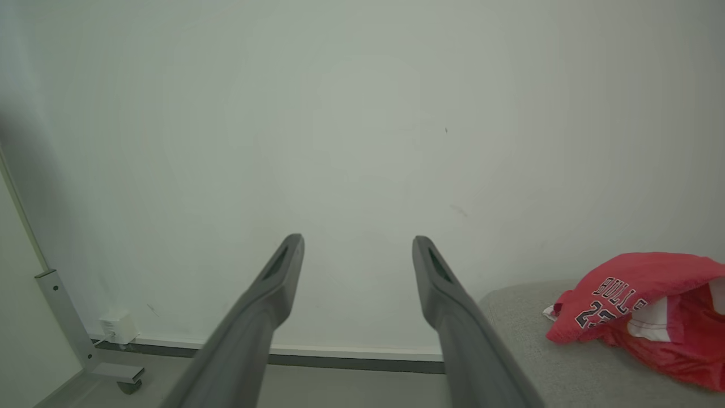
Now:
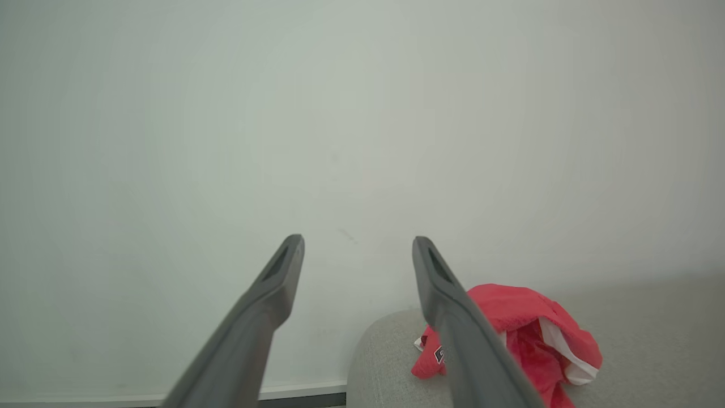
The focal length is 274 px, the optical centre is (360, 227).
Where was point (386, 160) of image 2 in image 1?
[503, 127]
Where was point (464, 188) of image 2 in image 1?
[595, 154]
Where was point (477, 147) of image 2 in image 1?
[613, 105]
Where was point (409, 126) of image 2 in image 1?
[531, 88]
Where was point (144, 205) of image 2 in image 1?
[280, 184]
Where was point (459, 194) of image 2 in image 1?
[588, 160]
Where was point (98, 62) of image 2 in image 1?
[243, 62]
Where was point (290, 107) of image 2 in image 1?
[405, 83]
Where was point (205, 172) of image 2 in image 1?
[328, 152]
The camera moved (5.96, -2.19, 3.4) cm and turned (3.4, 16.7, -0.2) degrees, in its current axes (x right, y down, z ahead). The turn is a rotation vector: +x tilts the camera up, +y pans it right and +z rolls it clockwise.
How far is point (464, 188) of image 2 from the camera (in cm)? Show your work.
Same point in image 1: (595, 154)
Lens distortion: too large to triangulate
Estimated depth: about 55.9 cm
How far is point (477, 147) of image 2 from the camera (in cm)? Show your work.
Same point in image 1: (613, 105)
Lens distortion: too large to triangulate
Estimated depth: about 53.7 cm
